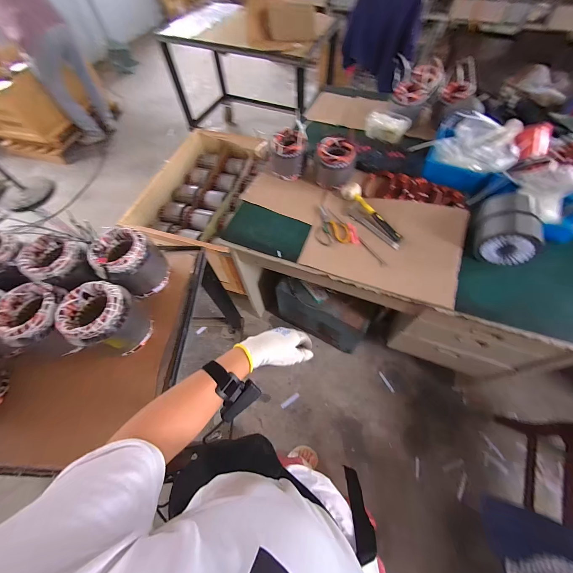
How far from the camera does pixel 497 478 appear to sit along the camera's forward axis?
118.4cm

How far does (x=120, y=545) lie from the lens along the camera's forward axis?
14.7 cm

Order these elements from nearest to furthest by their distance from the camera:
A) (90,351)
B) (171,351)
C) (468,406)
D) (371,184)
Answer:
(171,351), (90,351), (371,184), (468,406)

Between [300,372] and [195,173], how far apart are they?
1.441 m

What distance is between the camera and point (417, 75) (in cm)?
117.5

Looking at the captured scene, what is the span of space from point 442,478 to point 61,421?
156.1 centimetres

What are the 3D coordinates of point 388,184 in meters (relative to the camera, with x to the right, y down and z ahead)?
(0.392, -0.396, 0.990)

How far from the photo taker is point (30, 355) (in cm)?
70.5

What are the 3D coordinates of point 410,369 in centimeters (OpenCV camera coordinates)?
(69.9, 46.5, 144.1)

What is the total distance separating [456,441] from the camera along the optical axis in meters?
1.290

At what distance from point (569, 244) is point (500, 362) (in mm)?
509

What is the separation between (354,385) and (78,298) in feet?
4.143

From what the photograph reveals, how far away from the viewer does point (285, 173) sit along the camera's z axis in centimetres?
104.4

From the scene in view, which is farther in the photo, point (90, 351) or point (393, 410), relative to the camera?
point (393, 410)

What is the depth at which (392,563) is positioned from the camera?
105.7 centimetres

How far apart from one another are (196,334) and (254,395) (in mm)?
1259

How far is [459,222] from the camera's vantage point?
827 mm

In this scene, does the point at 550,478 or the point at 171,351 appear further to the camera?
the point at 550,478

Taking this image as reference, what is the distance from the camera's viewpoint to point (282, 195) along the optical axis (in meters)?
1.014

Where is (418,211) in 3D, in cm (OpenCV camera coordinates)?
(46.0, -26.1, 89.5)

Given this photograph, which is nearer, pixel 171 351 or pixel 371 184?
pixel 171 351

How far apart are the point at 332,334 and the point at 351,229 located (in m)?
0.700

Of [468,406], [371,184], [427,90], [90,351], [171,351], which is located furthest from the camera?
[468,406]
